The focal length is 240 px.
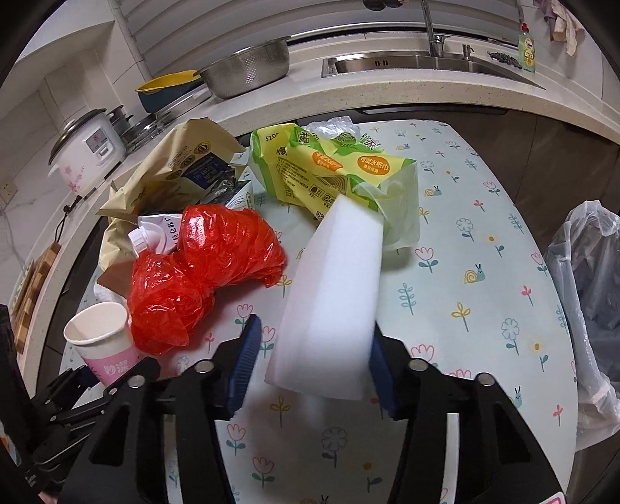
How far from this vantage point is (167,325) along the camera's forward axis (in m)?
0.144

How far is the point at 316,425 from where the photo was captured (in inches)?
4.85

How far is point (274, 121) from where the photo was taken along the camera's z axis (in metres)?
0.354

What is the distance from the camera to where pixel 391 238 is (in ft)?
0.457

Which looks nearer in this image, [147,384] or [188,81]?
[147,384]

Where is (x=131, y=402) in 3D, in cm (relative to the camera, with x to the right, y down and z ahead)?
(-5.7, 4.5, 5.0)

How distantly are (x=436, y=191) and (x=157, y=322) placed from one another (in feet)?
0.876

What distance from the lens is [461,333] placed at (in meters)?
0.130

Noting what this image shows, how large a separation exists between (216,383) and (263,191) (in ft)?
0.811

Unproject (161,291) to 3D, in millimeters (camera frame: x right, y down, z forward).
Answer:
(-100, 20, 137)

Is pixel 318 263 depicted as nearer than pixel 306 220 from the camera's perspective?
Yes

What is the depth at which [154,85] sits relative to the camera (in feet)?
1.942

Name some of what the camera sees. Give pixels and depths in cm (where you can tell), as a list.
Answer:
- clear bag-lined bin (589, 291)
- crumpled red plastic bag (202, 267): 15.3 cm
- white foam block (329, 294): 10.2 cm
- sink (426, 65)
- yellow-green tissue pack (329, 174): 13.5 cm
- flowered tablecloth (484, 271): 14.9 cm

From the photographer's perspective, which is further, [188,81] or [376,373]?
[188,81]

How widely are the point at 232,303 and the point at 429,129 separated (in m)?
0.348

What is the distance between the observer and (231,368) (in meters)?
0.077

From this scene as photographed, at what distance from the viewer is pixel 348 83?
0.305 m

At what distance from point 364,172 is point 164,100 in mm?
821
